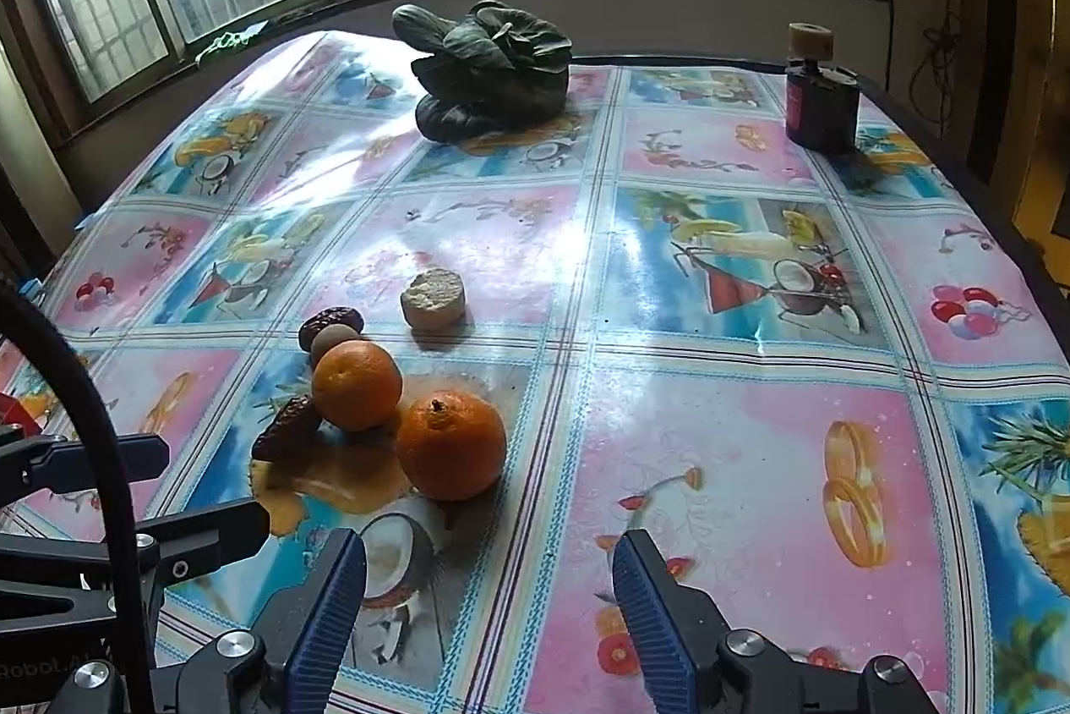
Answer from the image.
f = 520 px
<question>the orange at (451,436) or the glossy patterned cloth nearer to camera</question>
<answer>The orange</answer>
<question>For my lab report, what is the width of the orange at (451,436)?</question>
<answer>Approximately 3.3 centimetres</answer>
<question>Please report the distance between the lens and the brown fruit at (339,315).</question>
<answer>Approximately 22.3 centimetres</answer>
